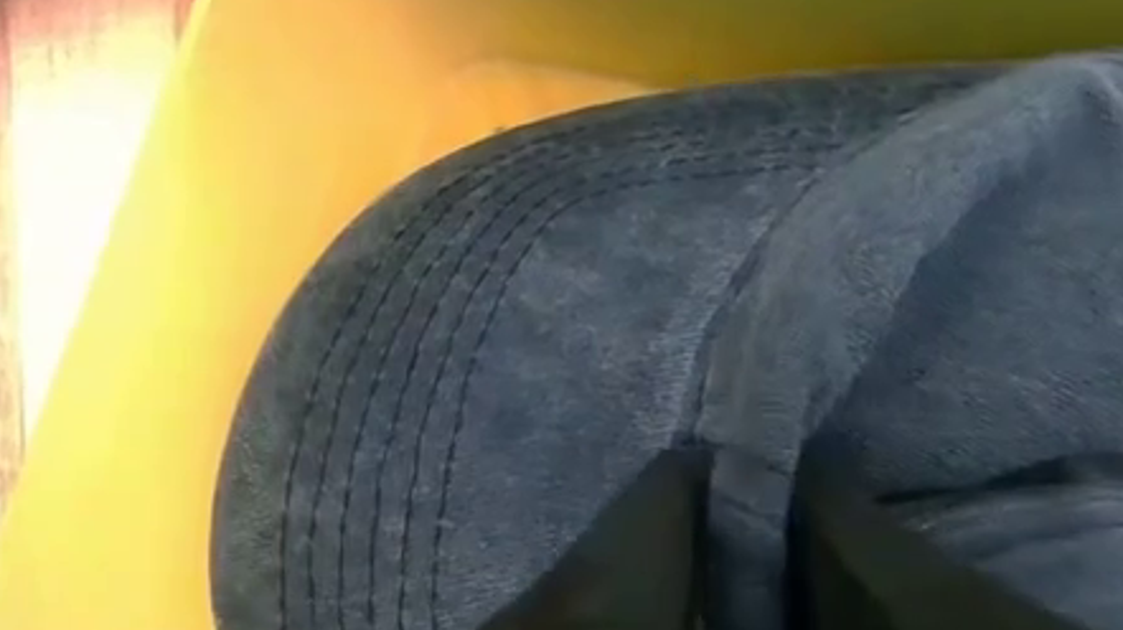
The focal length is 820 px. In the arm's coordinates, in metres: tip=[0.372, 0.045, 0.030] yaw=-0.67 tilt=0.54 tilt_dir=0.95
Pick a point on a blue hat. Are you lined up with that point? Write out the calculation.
Blue hat: pixel (842, 313)
Spot straight below the gripper: (718, 483)
Offset right in the image ≈ 0.012 m
Offset up in the image ≈ 0.019 m
Image right, in the arm's axes = (cos(yaw), sin(yaw)) = (cos(-0.67), sin(-0.67)) = (0.784, -0.621)
Image up, in the arm's axes = (-sin(yaw), cos(yaw)) = (0.621, 0.784)
Move = offset right · image right + offset up · image up = 0.012 · (0.784, -0.621) + 0.019 · (0.621, 0.784) = (0.021, 0.007) m
New position = tip + move = (0.372, 0.045) + (0.021, 0.007) = (0.393, 0.052) m
Length of the move = √(0.021² + 0.007²) = 0.022 m
Lined up (within 0.02 m)? 0.022 ≥ 0.02, so no
